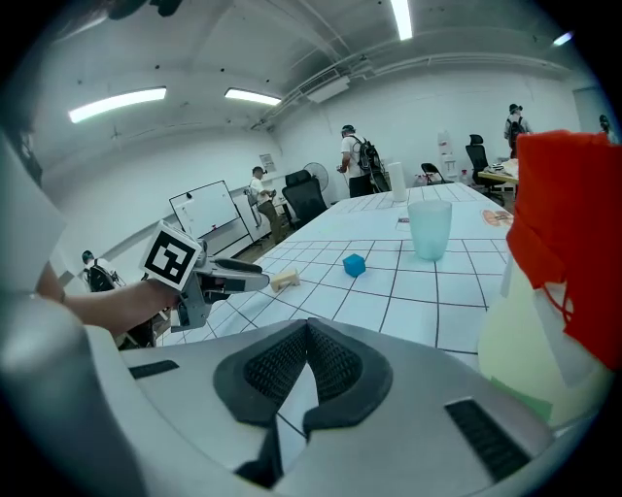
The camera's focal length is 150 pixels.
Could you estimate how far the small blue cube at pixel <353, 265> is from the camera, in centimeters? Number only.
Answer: 26.7
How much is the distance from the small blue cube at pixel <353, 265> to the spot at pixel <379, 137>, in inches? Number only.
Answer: 145.1
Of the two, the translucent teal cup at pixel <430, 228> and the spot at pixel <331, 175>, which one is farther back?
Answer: spot at pixel <331, 175>
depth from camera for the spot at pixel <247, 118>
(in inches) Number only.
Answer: 113.0
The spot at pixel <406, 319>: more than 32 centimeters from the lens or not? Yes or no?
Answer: No.
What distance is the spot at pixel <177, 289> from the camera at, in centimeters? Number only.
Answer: 14.3
